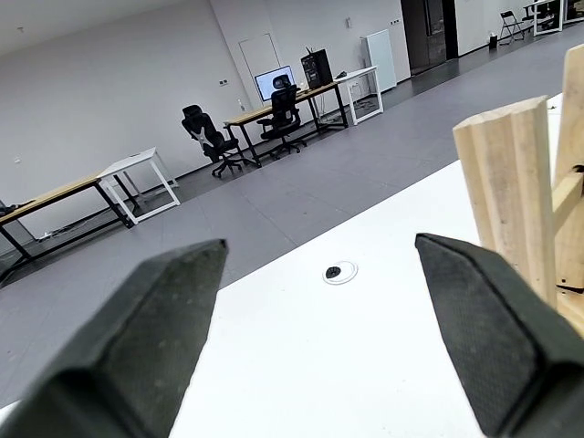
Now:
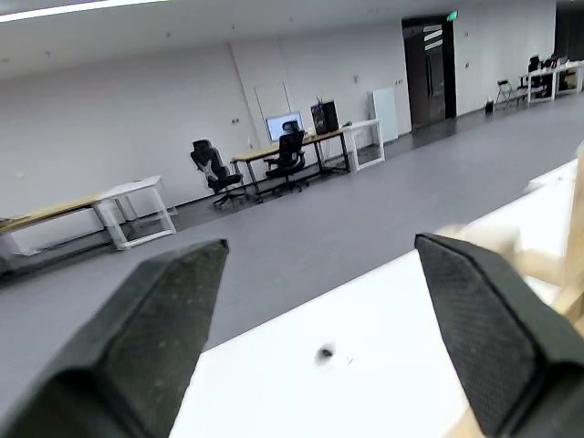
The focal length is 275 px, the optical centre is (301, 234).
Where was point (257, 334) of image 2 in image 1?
[264, 273]
